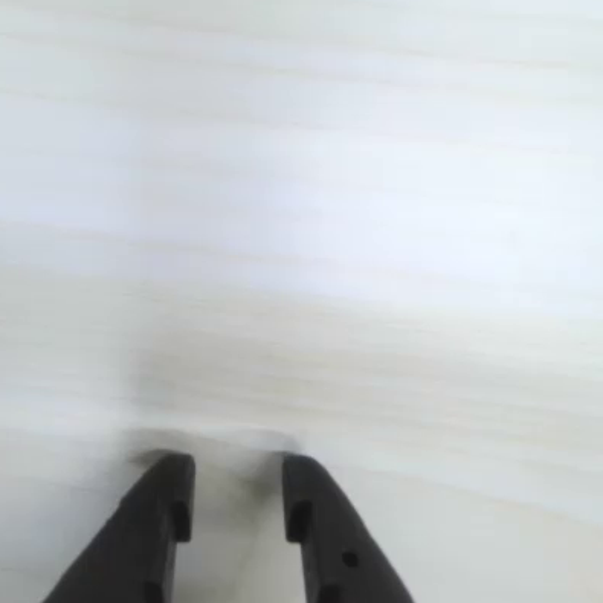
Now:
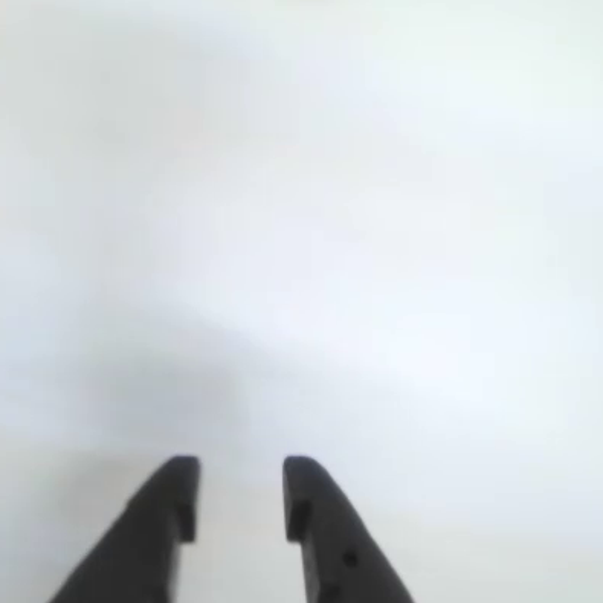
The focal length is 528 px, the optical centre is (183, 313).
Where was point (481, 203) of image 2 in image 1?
out of view
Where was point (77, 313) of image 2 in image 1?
[108, 109]
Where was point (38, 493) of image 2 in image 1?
[109, 325]
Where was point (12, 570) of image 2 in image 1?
[99, 407]
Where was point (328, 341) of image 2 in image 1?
[440, 81]
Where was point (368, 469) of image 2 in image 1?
[510, 238]
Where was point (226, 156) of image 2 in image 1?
out of view
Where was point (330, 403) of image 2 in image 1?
[450, 164]
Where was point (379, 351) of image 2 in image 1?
[513, 83]
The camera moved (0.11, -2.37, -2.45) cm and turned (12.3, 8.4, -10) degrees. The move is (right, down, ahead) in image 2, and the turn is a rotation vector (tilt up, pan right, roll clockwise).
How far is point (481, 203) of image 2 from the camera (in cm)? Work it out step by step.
Same point in image 1: out of view, so can't triangulate
Estimated depth ≈ 17.2 cm
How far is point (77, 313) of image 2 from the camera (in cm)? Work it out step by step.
Same point in image 1: (108, 109)
Lens distortion: small
Corrected for the turn = (108, 109) rotated by (-12.3, -8.4, 10) degrees = (60, 211)
Shift in y = 211 - 313 = -102 px
Pixels from centre = 211 - 313 = -102 px
Depth = (focal length × move down - pixels from centre × move ahead) / shift = (528 × (-2.37) - (-102) × (-2.45)) / (-102) = (-1251.36 - 249.9) / (-102) = -1501.26 / (-102) = 14.7 cm
